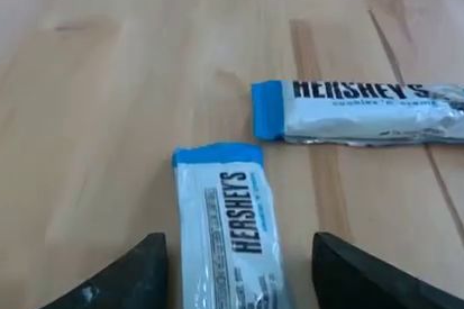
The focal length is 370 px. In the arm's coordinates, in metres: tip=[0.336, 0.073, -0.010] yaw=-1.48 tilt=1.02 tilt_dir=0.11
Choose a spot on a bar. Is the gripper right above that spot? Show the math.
Bar: at (236, 272)
Where the gripper would land: (248, 254)
Gap right in the image ≈ -0.004 m
Gap up in the image ≈ -0.010 m
Image right, in the arm's axes = (cos(yaw), sin(yaw)) = (cos(-1.48), sin(-1.48)) = (0.091, -0.996)
Image up, in the arm's axes = (-sin(yaw), cos(yaw)) = (0.996, 0.091)
Move = gap right × image right + gap up × image up = -0.004 × (0.091, -0.996) + (-0.010) × (0.996, 0.091) = (-0.010, 0.003) m
Target = tip + move = (0.336, 0.073) + (-0.010, 0.003) = (0.326, 0.076) m
Distance to move = √((-0.010)² + 0.003²) = 0.010 m
Lined up (within 0.02 m)? 0.010 < 0.02, so yes
